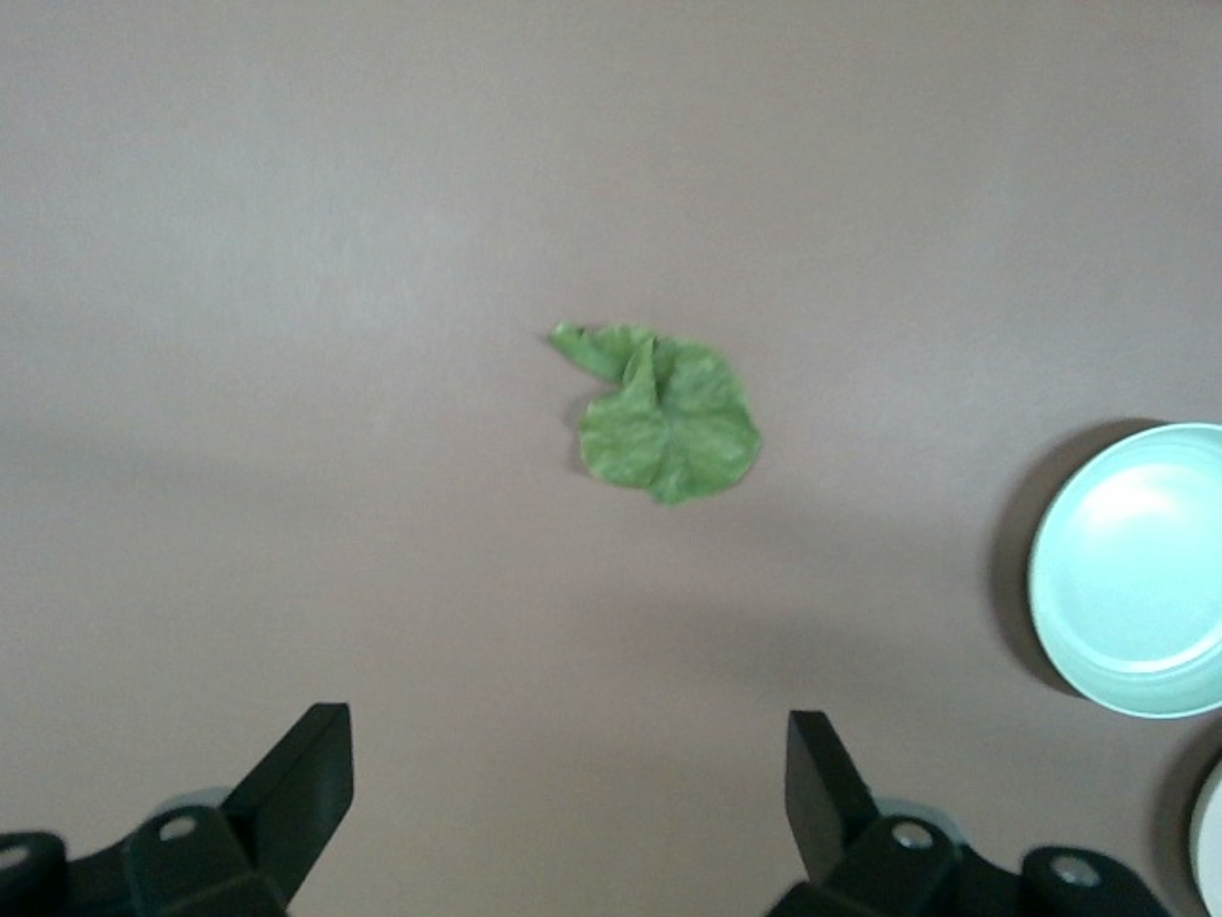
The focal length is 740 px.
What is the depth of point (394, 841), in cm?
50.4
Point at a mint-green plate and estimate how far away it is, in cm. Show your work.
Position in the image: (1127, 553)
Edge pixels: (1125, 440), (1125, 711)
Size in pixels = 711 - 440 = 271 px
Actual size ≈ 18.4 cm
Distance = focal length · actual size / size in pixels = 740 · 18.4 / 271 = 50.2 cm
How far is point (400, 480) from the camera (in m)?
0.472
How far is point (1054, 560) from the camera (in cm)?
49.1
